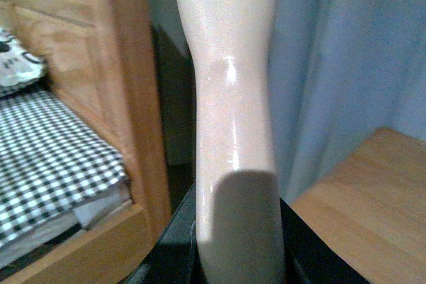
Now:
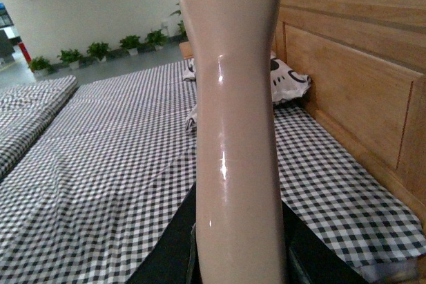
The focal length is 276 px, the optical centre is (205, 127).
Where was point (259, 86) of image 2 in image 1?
moved
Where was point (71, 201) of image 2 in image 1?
out of view
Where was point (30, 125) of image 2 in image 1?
out of view
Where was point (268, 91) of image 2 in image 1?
moved
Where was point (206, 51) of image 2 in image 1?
moved
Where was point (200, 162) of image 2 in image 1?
moved
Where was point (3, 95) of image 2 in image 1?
out of view
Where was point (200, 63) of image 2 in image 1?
moved
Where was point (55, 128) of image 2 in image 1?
out of view
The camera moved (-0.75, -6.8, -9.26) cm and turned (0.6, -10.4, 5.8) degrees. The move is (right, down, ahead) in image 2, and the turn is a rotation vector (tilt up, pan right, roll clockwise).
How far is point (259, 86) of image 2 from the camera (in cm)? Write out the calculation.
In image 1: it moved, so can't triangulate
Depth by eye ≈ 8.2 cm
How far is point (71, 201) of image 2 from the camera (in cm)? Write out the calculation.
In image 1: out of view, so can't triangulate
Depth by eye ≈ 70.6 cm
